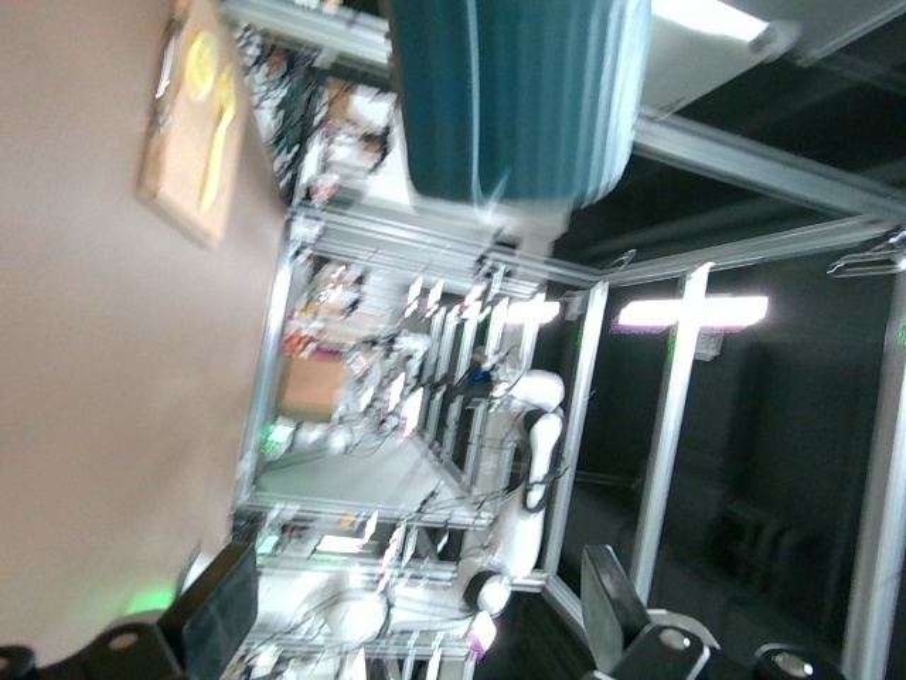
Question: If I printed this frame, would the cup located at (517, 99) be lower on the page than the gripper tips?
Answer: No.

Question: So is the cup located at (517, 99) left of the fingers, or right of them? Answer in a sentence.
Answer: Relative to my fingers, the cup located at (517, 99) is on my right.

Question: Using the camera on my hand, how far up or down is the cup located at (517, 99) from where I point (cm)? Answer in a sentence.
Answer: The TCP, moving up or down in the tool frame to center on the cup located at (517, 99), needs to go 17.0 centimetres up.

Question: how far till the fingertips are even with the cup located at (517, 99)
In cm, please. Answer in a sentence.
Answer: The approach-axis offset between the TCP and the cup located at (517, 99) is 11.2 centimetres.

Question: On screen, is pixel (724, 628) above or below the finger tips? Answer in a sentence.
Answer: Pixel (724, 628) appears below the finger tips in the image.

